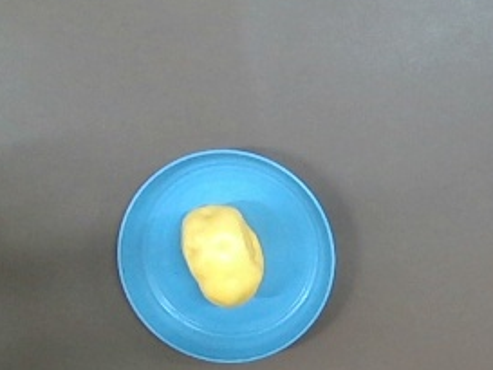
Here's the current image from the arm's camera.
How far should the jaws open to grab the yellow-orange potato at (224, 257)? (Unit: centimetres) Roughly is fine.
6
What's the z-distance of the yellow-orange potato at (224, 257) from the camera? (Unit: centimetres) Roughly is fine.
59
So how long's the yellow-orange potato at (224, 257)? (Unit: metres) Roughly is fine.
0.09
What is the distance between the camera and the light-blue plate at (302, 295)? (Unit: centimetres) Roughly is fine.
64
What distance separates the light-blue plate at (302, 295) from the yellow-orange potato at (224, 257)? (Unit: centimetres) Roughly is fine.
9
